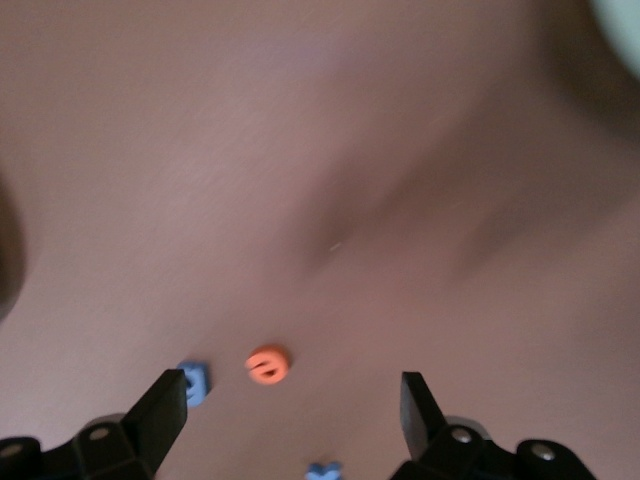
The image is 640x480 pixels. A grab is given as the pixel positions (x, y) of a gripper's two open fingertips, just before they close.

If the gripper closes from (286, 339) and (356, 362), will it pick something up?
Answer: No

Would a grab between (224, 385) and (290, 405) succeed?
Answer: No

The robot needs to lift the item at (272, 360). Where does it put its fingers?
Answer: [[234, 350], [302, 372]]

